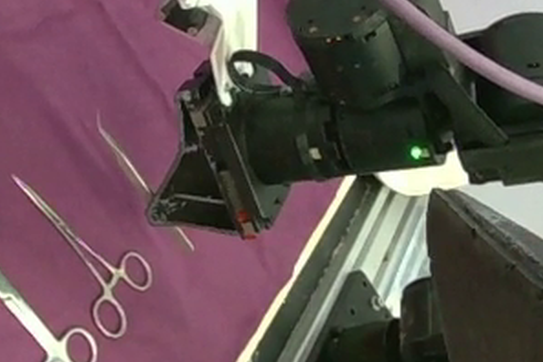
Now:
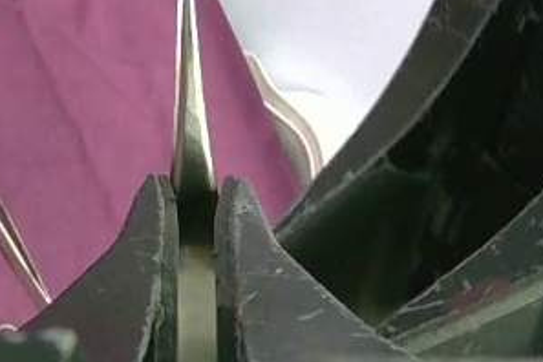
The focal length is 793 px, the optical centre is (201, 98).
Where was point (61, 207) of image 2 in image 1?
[156, 155]
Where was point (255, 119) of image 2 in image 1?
hidden
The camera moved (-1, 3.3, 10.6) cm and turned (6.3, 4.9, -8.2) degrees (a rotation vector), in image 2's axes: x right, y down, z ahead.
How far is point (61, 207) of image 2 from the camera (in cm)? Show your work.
Match in image 1: (156, 155)
Lens distortion: small
Without the rotation = (156, 155) rotated by (-6.3, -4.9, 8.2) degrees = (72, 232)
Parallax in y = 232 − 207 = 25 px
Pixels from centre = 232 − 98 = 134 px
Depth = (focal length × move down − pixels from centre × move ahead) ÷ parallax = (793 × 3.3 − 134 × 10.6) ÷ 25 = (2616.9 − 1420.4) ÷ 25 = 1196.5 ÷ 25 = 47.9 cm
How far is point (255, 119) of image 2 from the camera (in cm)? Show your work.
Match in image 1: hidden, so can't triangulate
Depth by eye ≈ 73.3 cm
